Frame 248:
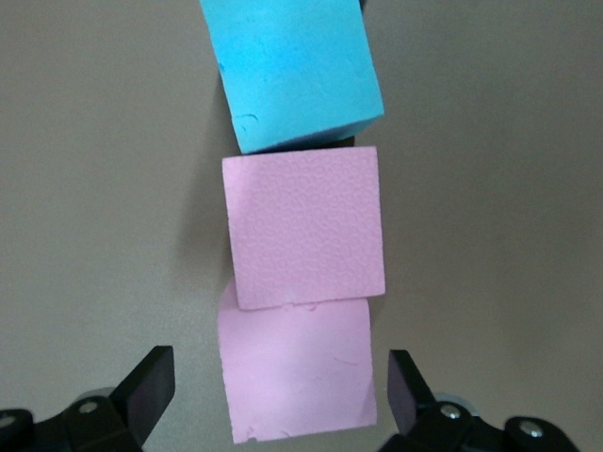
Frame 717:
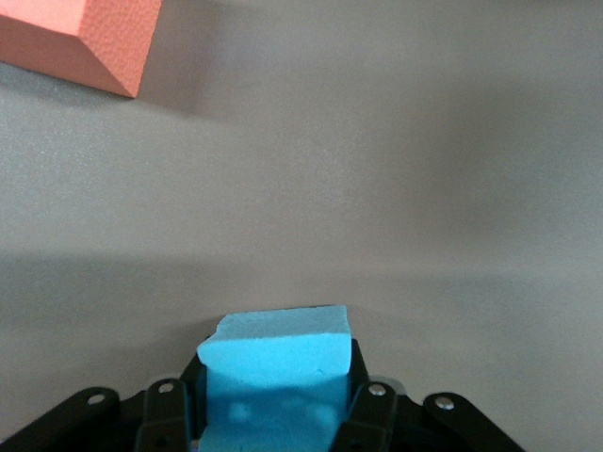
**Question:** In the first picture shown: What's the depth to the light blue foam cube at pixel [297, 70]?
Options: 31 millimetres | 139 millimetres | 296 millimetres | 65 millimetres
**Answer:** 139 millimetres

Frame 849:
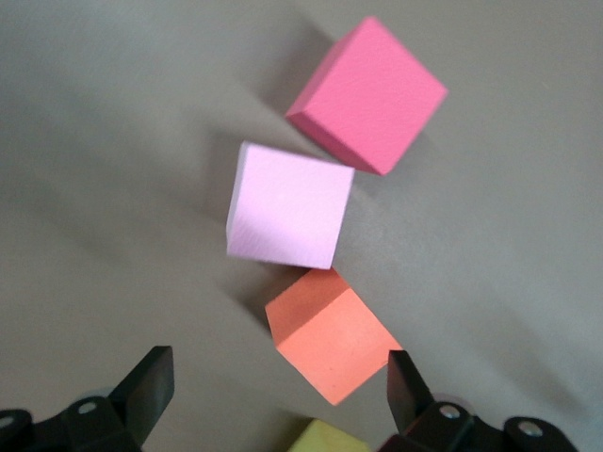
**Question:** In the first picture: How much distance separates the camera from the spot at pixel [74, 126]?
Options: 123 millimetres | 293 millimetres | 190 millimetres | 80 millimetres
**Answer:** 190 millimetres

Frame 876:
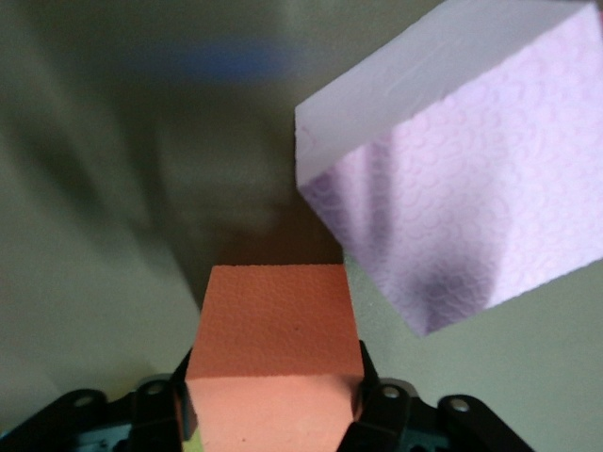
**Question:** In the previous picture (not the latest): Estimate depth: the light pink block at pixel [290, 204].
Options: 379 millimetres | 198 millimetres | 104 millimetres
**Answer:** 198 millimetres

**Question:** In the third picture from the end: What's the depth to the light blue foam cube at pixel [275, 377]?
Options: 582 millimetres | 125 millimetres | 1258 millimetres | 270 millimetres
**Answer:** 125 millimetres

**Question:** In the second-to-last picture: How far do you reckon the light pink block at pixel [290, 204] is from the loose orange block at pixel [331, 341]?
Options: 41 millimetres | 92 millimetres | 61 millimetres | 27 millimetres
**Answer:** 92 millimetres

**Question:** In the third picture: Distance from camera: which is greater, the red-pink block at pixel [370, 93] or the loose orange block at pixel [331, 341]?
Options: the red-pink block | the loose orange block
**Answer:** the loose orange block

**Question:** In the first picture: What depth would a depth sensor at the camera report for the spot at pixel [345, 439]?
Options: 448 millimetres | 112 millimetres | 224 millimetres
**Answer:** 224 millimetres

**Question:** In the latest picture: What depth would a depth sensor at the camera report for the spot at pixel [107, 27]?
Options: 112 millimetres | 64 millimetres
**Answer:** 112 millimetres

